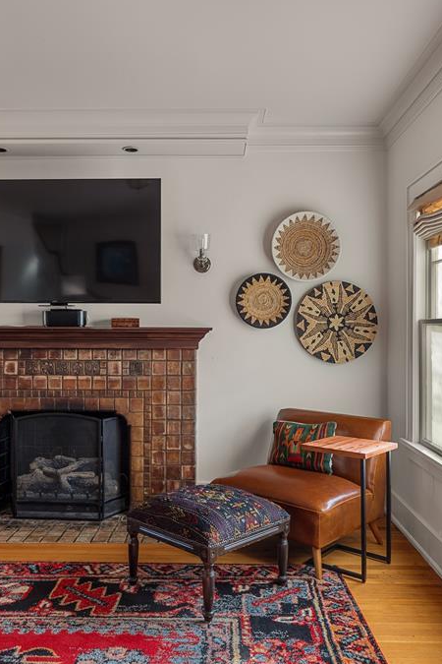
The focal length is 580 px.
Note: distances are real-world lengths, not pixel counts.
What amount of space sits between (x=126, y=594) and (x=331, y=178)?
3.01m

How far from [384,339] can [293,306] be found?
0.68 m

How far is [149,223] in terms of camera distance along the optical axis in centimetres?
415

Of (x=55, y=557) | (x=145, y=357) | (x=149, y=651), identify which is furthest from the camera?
(x=145, y=357)

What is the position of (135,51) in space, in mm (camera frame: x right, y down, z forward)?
(-436, -1419, 2950)

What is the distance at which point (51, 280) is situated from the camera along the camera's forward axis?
413 cm

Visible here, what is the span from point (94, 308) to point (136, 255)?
481 millimetres

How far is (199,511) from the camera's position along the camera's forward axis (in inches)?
102

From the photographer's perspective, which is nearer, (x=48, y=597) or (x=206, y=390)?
(x=48, y=597)

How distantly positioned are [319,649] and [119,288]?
8.76 feet

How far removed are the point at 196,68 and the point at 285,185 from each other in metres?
1.24

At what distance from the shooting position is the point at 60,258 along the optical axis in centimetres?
413

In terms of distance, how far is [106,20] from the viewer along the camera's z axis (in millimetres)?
2650

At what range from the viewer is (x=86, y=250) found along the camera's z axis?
413 centimetres

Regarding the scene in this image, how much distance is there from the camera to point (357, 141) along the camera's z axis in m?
4.12

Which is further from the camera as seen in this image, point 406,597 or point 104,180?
point 104,180

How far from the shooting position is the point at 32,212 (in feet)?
13.6

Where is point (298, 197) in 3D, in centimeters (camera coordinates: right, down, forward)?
(55, -96, 418)

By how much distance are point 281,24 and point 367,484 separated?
2.42 meters

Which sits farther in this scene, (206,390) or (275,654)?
(206,390)

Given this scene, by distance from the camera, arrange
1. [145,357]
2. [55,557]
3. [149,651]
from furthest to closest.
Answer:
[145,357]
[55,557]
[149,651]

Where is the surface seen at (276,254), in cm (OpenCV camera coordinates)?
(39, -55, 411)

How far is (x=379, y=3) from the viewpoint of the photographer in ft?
8.31
